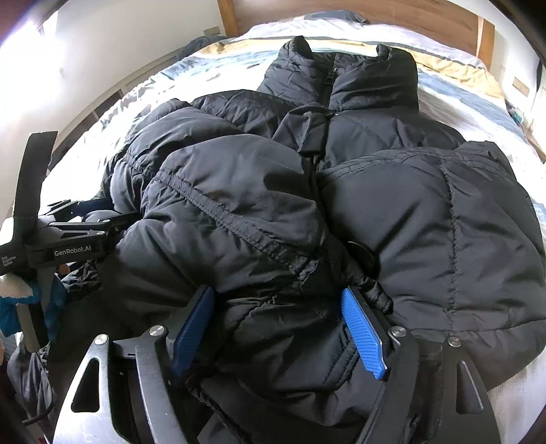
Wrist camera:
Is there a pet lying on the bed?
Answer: No, there isn't.
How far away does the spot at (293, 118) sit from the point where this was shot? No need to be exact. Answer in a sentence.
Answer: The spot at (293, 118) has a depth from the camera of 22 centimetres.
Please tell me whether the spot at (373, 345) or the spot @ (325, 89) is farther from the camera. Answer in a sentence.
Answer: Comparing the spot at (373, 345) with the spot @ (325, 89), the object at greater depth is the spot @ (325, 89).
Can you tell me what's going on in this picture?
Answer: A dark puffy jacket is bunched up on a bed with patterned bedding and a wooden headboard, with black gripper parts in front of it and another gripper at the left.
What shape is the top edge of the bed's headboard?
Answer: Gently curved, like an arch
